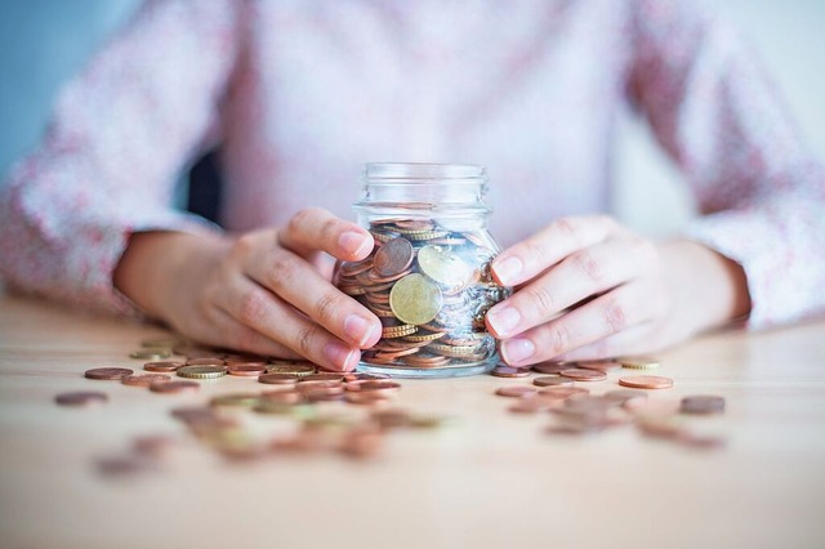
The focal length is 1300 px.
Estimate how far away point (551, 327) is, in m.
0.59
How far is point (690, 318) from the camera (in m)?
0.68
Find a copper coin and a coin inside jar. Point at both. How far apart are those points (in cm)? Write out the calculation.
Copper coin: pixel (81, 398), depth ≈ 51.3 cm
Coin inside jar: pixel (415, 299), depth ≈ 54.5 cm
Difference across the image ≈ 13.7 cm
Depth difference = 54.5 - 51.3 = 3.2 cm
Straight-line distance = √(difference across the image² + depth difference²) = √(13.7² + 3.2²) = 14.1 cm
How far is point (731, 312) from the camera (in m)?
0.72
